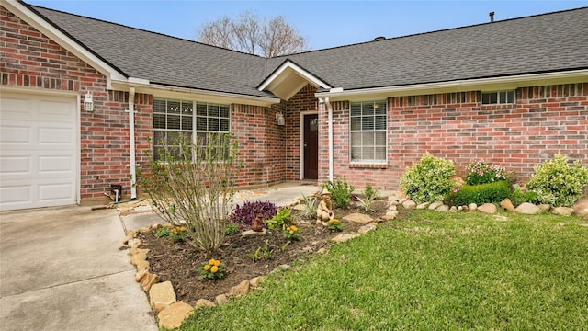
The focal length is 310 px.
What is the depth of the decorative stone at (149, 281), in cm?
297.5
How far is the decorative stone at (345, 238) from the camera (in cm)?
421.5
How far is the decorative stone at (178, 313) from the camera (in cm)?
244.9
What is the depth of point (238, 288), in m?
2.80
